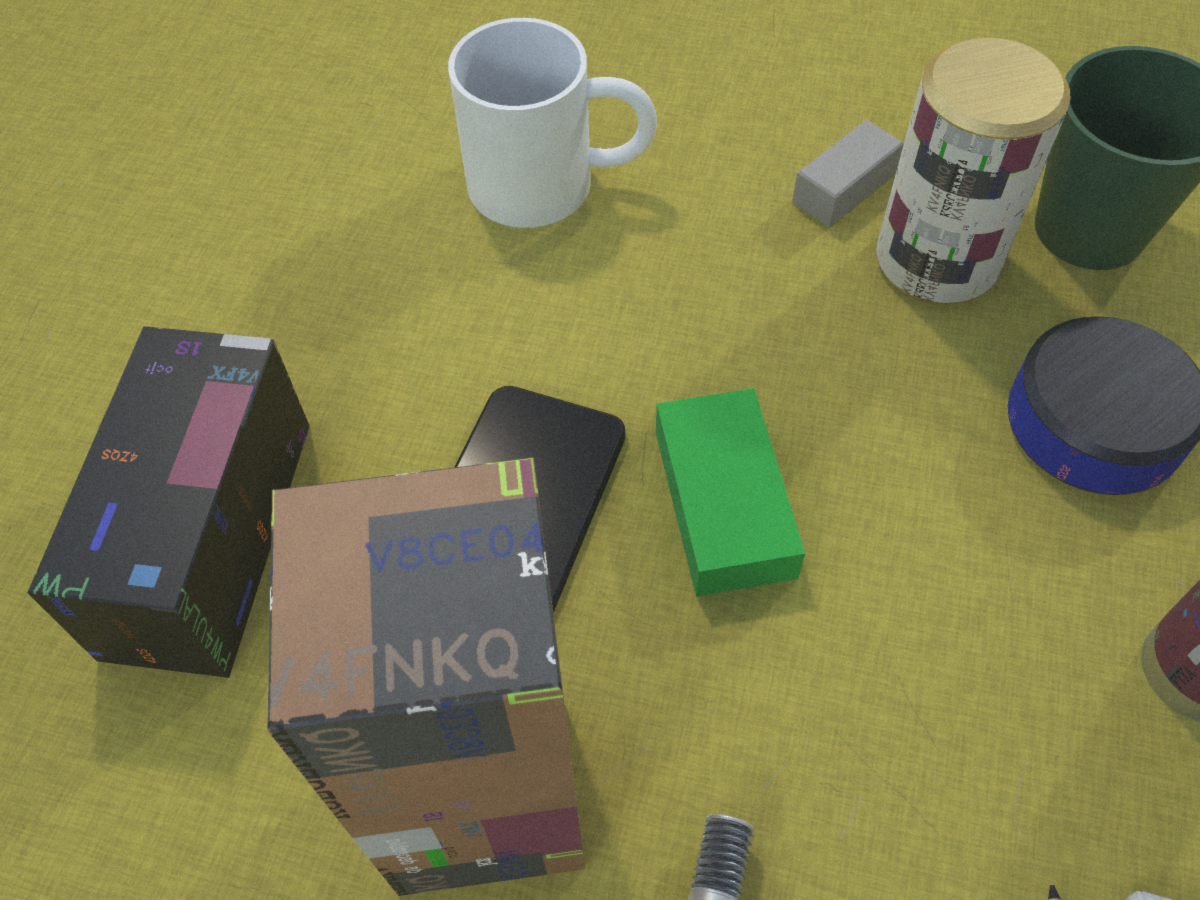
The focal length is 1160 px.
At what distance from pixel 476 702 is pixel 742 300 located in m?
0.369

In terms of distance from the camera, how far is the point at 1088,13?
0.734 metres

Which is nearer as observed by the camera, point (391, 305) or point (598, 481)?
point (598, 481)

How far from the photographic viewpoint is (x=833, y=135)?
679 mm

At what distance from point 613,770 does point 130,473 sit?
23.5 centimetres

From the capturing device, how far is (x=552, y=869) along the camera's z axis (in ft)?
1.486

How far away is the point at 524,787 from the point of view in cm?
35.7

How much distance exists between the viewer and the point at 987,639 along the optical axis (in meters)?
0.510

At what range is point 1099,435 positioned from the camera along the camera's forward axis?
0.524 m

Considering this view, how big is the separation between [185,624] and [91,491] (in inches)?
2.78

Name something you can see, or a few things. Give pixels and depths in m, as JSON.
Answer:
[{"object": "box", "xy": [425, 672], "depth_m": 0.295}, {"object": "cup", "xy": [1109, 184], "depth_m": 0.562}]

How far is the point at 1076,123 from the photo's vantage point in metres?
0.556

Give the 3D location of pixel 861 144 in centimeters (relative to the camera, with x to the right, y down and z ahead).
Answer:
(14.4, -16.9, 64.0)

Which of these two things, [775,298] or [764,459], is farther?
[775,298]

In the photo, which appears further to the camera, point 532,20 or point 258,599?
point 532,20

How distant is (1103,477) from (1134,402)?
3.7 centimetres

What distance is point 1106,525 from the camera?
1.768ft

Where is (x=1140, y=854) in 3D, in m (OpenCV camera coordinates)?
(0.215, 0.161, 0.460)
